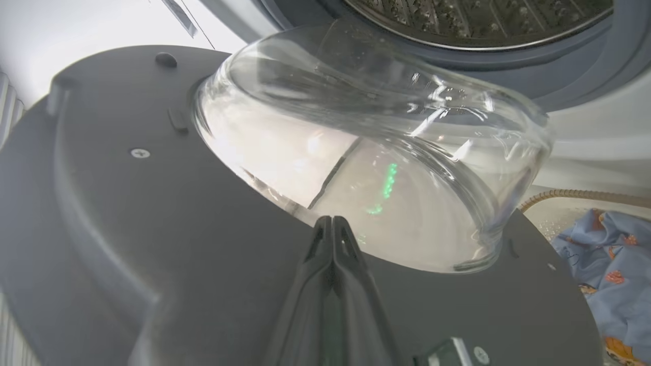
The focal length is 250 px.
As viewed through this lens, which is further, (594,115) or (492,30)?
(492,30)

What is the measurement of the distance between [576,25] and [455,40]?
0.127m

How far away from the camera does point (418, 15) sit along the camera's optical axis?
0.332 metres

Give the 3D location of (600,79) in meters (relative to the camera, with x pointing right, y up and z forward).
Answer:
(0.216, 0.081, 0.186)

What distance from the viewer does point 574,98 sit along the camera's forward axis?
21.1 cm

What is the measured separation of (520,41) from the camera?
10.85 inches

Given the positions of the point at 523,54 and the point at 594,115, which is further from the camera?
the point at 523,54

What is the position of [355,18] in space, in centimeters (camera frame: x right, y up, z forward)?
(3.9, 21.2, 32.1)

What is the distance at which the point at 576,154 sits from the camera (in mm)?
296

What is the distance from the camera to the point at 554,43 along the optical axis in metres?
0.240

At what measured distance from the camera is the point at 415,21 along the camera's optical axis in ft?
1.090

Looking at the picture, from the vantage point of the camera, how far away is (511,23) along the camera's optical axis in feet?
0.945

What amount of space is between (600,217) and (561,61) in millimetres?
236

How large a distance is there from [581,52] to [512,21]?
0.354 feet

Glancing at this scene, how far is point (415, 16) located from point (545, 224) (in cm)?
37.1

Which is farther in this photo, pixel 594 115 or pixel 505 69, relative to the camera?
pixel 505 69

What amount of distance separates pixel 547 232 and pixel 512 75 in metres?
0.273

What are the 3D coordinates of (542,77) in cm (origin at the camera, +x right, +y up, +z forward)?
(21.2, 10.3, 23.8)

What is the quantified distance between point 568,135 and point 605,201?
129mm

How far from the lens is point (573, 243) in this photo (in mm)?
331

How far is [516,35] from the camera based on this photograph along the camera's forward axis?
28.1 cm
